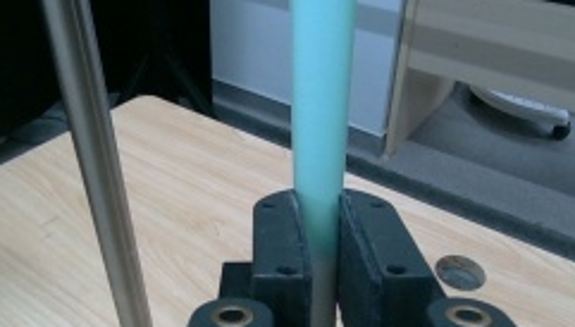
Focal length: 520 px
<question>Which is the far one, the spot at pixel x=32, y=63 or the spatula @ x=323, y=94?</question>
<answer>spot at pixel x=32, y=63</answer>
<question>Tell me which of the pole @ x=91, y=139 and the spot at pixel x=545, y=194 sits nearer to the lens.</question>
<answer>pole @ x=91, y=139</answer>
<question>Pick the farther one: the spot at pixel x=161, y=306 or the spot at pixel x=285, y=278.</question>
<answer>spot at pixel x=161, y=306</answer>
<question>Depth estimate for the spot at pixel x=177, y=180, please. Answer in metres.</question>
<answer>0.645</answer>
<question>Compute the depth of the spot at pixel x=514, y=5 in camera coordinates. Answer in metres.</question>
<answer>1.365</answer>
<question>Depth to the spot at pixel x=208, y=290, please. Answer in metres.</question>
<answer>0.496</answer>
